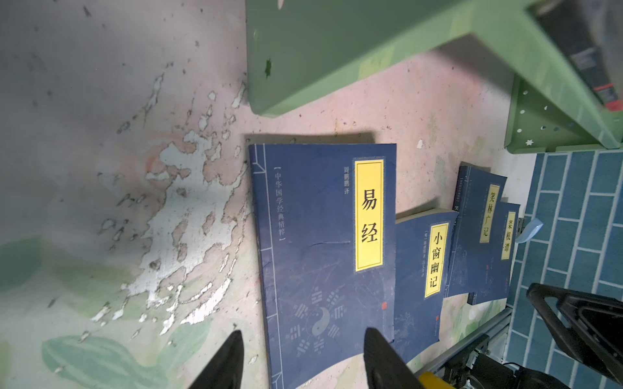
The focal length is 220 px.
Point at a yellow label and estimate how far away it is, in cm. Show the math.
Position in the image: (368, 169)
Edges: (369, 160), (369, 267)
Apparent size = 267 - 160 = 107 px
Actual size: about 9.0 cm
Distance from the camera = focal length * actual size / apparent size = 220 * 9.0 / 107 = 18.5 cm
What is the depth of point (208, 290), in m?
0.141
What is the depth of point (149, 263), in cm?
12.1
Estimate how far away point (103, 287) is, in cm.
11.2
